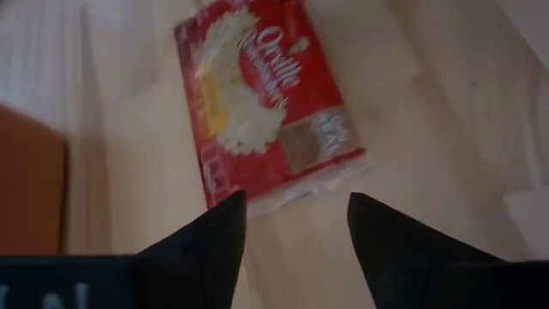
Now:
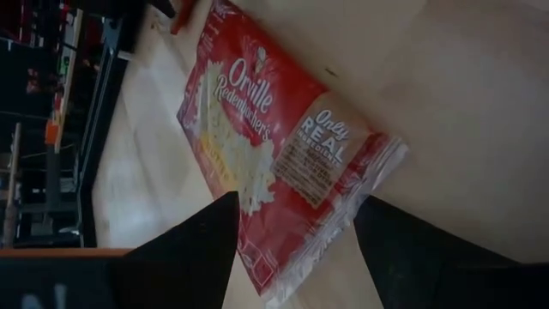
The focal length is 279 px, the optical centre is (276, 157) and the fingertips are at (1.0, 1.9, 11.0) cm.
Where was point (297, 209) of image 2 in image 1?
[279, 168]
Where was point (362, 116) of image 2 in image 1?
[355, 129]
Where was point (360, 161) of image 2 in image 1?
[342, 160]
